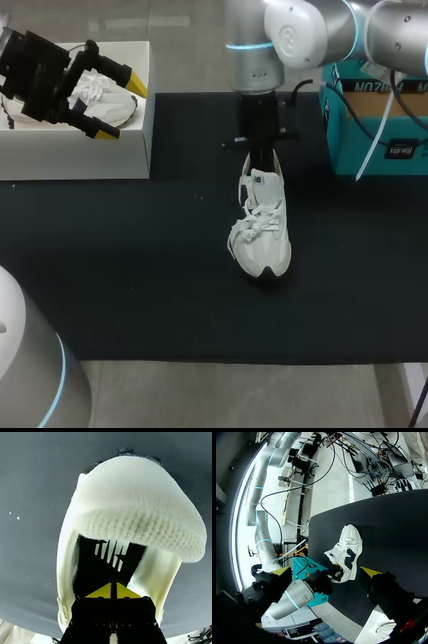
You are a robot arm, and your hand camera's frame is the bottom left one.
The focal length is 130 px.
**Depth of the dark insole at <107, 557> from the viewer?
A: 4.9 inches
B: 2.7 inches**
A

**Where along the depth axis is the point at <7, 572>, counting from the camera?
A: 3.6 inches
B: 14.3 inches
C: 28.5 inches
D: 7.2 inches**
D

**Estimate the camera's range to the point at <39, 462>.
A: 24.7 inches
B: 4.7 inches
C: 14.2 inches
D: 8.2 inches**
B

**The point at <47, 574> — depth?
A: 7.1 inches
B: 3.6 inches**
A

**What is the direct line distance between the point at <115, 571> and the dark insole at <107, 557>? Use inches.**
0.7 inches

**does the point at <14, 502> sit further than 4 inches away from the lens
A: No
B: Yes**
B

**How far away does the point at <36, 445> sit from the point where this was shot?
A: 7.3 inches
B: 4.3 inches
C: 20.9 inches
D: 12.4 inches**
B

